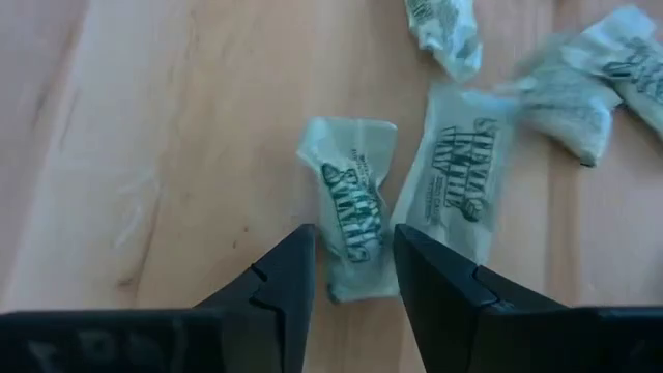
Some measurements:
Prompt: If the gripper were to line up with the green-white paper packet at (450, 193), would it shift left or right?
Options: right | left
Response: right

